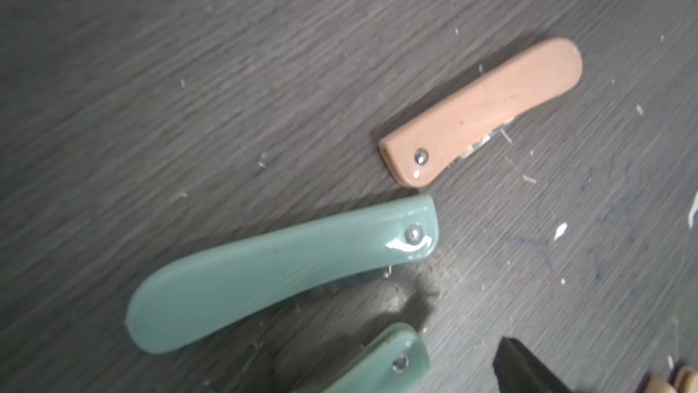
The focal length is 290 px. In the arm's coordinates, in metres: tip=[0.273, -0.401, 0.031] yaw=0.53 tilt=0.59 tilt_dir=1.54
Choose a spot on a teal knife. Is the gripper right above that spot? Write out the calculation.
Teal knife: pixel (230, 280)
Spot straight below the gripper: (374, 352)
Error right in the image ≈ -0.045 m
Error up in the image ≈ 0.026 m
Image right, in the arm's axes = (cos(yaw), sin(yaw)) = (cos(0.53), sin(0.53)) = (0.863, 0.506)
Image up, in the arm's axes = (-sin(yaw), cos(yaw)) = (-0.506, 0.863)
Move = error right × image right + error up × image up = -0.045 × (0.863, 0.506) + 0.026 × (-0.506, 0.863) = (-0.052, 0.000) m
New position = tip + move = (0.273, -0.401) + (-0.052, 0.000) = (0.221, -0.401) m
Length of the move = √((-0.052)² + 0.000²) = 0.052 m
Lined up (within 0.02 m)? 0.052 ≥ 0.02, so no
